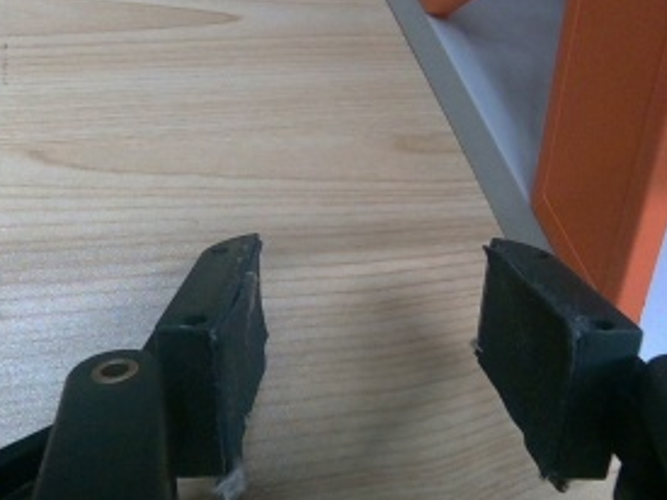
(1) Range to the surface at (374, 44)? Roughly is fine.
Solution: That's 17 centimetres.
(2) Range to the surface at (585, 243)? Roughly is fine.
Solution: That's 11 centimetres.
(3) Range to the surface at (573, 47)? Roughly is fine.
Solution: That's 11 centimetres.
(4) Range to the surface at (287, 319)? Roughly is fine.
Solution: That's 11 centimetres.
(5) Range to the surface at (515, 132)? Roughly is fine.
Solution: That's 14 centimetres.
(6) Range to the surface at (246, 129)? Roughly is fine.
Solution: That's 14 centimetres.
